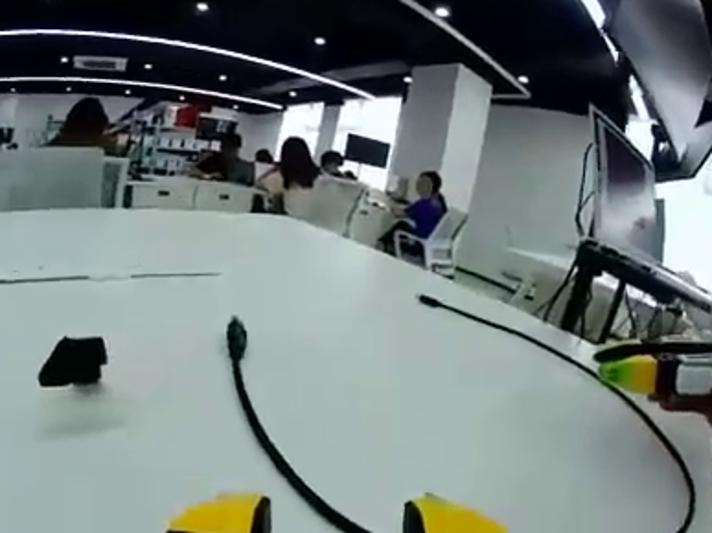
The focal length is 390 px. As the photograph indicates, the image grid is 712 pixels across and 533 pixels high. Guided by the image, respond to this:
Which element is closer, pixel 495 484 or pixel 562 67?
pixel 495 484

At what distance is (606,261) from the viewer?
0.540 metres

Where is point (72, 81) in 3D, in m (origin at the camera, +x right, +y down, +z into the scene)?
(-4.753, -3.423, 4.830)

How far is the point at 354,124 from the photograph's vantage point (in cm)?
570.4

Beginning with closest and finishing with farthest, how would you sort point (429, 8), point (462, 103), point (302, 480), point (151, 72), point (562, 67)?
1. point (302, 480)
2. point (429, 8)
3. point (562, 67)
4. point (462, 103)
5. point (151, 72)

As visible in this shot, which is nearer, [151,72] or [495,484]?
[495,484]

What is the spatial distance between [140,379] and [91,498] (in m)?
0.110

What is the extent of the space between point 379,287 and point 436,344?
7.50 inches

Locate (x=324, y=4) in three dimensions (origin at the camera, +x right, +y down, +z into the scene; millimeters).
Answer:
(-261, -2749, 3361)

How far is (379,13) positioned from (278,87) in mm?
2880

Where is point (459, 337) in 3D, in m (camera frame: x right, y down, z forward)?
(0.120, 0.080, 0.433)

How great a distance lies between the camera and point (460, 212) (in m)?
3.340

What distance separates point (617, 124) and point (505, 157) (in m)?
1.701

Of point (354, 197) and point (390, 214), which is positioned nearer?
point (354, 197)

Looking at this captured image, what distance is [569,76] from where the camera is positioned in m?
3.509

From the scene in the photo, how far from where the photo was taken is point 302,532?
0.138m

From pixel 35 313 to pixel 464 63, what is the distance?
489.4cm

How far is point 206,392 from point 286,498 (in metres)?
0.099

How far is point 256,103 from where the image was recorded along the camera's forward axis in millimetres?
5802

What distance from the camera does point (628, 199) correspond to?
61.0cm

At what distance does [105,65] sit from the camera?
15.394 feet

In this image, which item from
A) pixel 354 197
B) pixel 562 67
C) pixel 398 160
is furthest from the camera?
pixel 398 160

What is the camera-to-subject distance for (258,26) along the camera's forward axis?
13.295 ft
